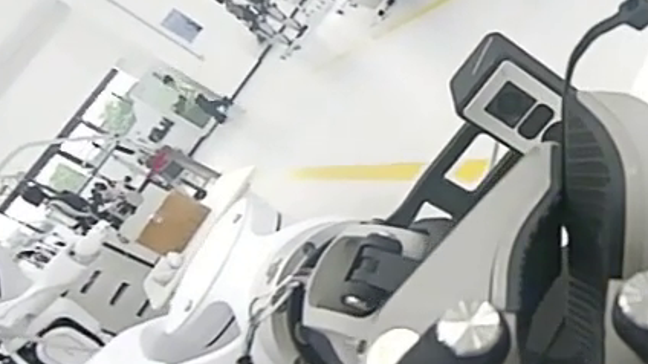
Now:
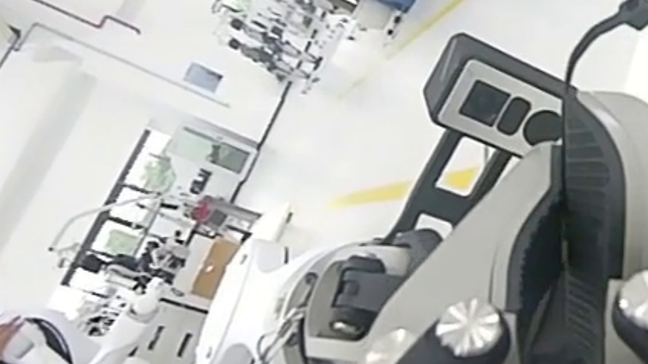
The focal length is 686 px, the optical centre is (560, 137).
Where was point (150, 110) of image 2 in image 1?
[121, 50]
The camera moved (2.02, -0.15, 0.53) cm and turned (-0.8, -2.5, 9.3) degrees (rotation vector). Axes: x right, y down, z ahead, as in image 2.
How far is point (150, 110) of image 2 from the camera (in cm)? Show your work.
Match in image 1: (121, 50)
Lens distortion: small
With the camera's turn undone = (121, 50) rotated by (0.8, 2.5, -9.3) degrees = (153, 111)
Shift in x = 153 - 150 = 3 px, too small to triangulate
Estimated depth ≈ 638.7 cm
